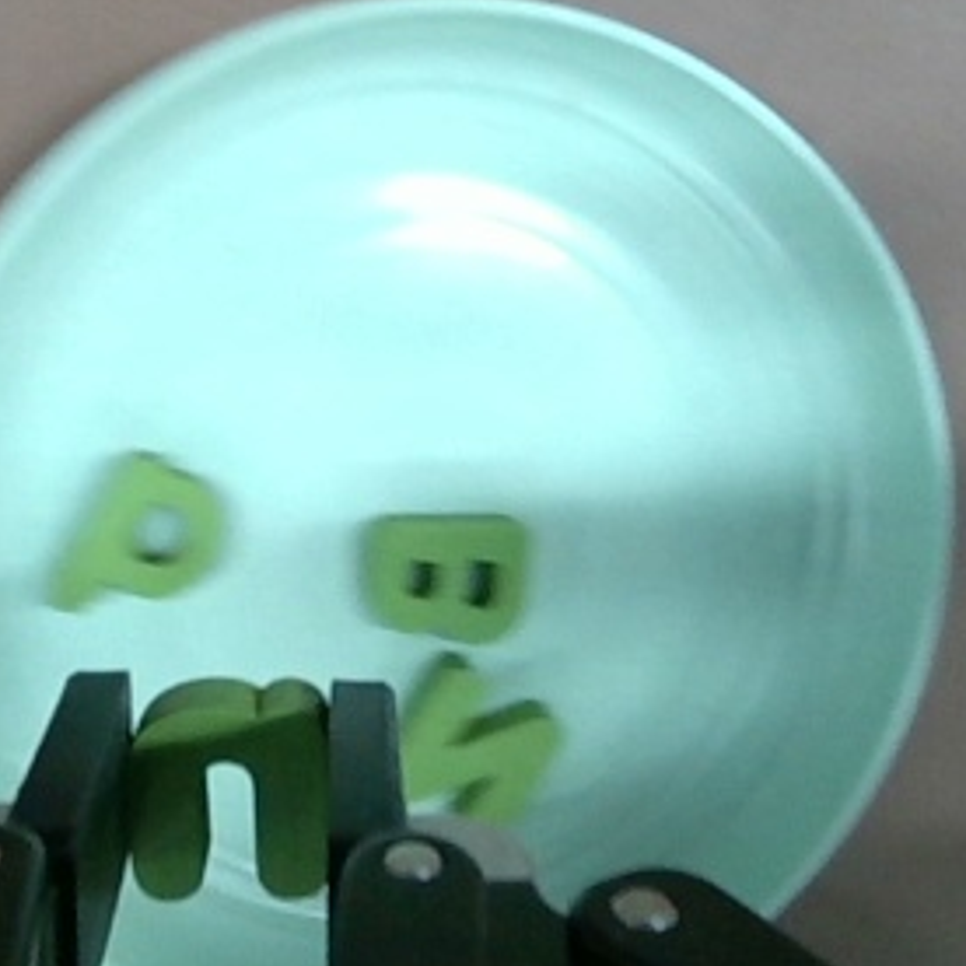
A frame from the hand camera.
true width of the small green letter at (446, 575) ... 3.1 cm
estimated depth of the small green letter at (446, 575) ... 25.9 cm
